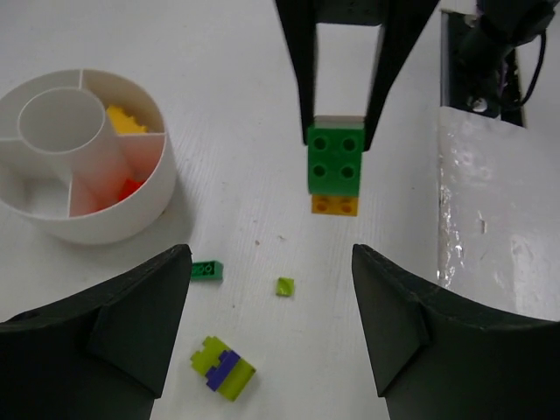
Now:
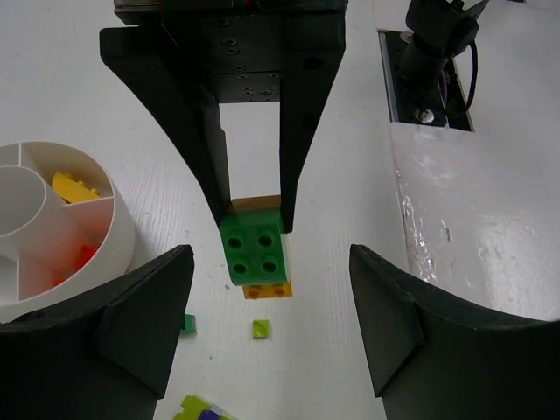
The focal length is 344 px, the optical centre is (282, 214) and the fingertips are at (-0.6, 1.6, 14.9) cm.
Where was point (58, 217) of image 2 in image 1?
[109, 145]
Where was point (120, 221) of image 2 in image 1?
[167, 160]
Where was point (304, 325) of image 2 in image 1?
[328, 290]
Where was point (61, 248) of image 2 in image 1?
[108, 177]
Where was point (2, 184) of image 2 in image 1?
[64, 104]
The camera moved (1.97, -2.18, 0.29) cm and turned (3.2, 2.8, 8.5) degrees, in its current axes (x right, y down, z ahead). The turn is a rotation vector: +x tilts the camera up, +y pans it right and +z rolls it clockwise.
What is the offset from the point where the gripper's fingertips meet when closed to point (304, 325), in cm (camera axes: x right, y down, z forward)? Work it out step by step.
Match in image 1: (328, 290)
Lens distortion: small
Corrected for the turn = (328, 290) rotated by (-3.2, -2.8, -8.5) degrees = (324, 303)
Disparity in y = 303 - 325 = -22 px
Pixels from centre = 303 - 214 = 89 px
Depth = (focal length * move down - pixels from centre * move ahead) / disparity = (344 * (-2.18) - 89 * 0.29) / (-22) = (-749.92 - 25.81) / (-22) = -775.73 / (-22) = 35.3 cm
Right of the camera = (x - centre x) * depth / focal length = (304 - 282) * 35.3 / 344 = 2.3 cm
Down from the camera = (y - centre y) * depth / focal length = (325 - 214) * 35.3 / 344 = 11.4 cm
From the fingertips = (right, down, depth) - fingertips = (2.3, 11.4, 35.3) - (-0.6, 1.6, 14.9) = (2.9, 9.8, 20.4) cm
If I closed now, would that point be between the fingertips? no
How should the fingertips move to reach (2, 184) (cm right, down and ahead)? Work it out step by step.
Match in image 1: (64, 104)
Lens distortion: small
Corrected for the turn = (64, 104) rotated by (-3.2, -2.8, -8.5) degrees = (30, 157)
Disparity in x = 30 - 2 = 28 px
Pixels from centre = 30 - 282 = -252 px
Depth = (focal length * move right - pixels from centre * move ahead) / disparity = (344 * 1.97 - (-252) * 0.29) / 28 = (677.68 - (-73.08)) / 28 = 750.76 / 28 = 26.8 cm
Right of the camera: about -22.2 cm
Down from the camera: about -2.4 cm
From the fingertips = (right, down, depth) - fingertips = (-22.2, -2.4, 26.8) - (-0.6, 1.6, 14.9) = (-21.6, -4.0, 11.9) cm
If I closed now, would that point be between the fingertips? no
